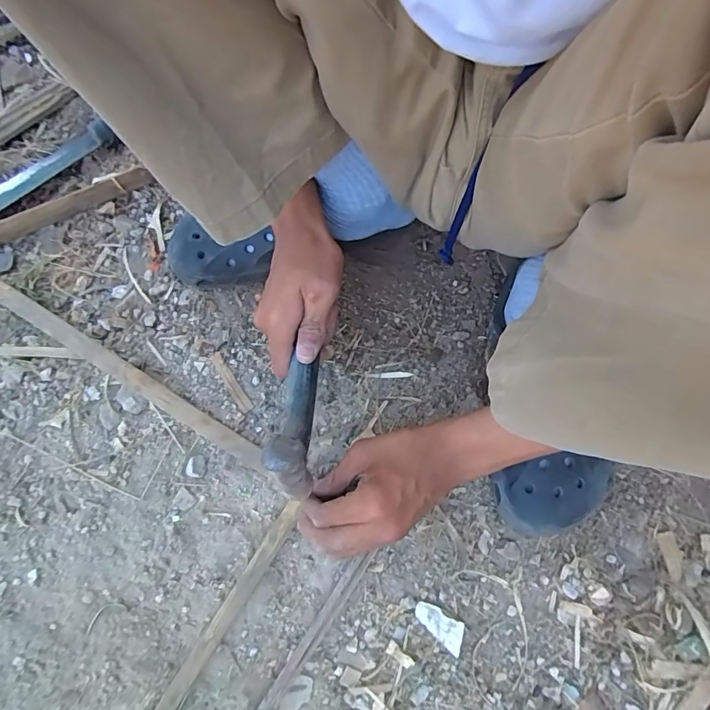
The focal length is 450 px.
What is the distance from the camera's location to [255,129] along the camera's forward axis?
30.9cm

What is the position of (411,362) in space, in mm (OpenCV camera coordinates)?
(60, 8, 487)

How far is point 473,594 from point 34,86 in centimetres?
83.7

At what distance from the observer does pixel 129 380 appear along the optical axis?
457mm

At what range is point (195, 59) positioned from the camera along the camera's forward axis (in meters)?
0.26

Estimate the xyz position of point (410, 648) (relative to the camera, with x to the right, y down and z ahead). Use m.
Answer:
(0.049, 0.256, 0.397)

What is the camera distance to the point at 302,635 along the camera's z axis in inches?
15.54

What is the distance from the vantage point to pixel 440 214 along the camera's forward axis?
0.39 metres

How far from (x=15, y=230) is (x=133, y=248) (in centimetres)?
13.4

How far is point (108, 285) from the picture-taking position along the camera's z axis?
20.22 inches

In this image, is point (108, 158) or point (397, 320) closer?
point (397, 320)

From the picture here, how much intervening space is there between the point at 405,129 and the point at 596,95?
0.581ft

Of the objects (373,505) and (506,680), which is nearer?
(373,505)

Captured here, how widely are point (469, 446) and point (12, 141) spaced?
26.60 inches

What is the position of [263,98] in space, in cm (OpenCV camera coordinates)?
(-5.9, -16.4, 29.1)

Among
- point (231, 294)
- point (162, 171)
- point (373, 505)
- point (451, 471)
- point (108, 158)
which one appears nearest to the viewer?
point (162, 171)

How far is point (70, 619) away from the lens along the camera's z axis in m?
0.40

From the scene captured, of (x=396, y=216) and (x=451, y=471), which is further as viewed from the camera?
(x=396, y=216)

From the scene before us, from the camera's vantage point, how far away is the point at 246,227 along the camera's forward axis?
341 millimetres

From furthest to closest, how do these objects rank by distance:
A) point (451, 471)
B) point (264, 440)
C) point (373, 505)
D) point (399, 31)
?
point (264, 440) > point (451, 471) > point (373, 505) > point (399, 31)

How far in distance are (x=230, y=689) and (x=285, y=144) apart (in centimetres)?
43.8

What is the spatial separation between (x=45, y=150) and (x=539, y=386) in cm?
66.1

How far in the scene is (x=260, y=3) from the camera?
23.9 centimetres
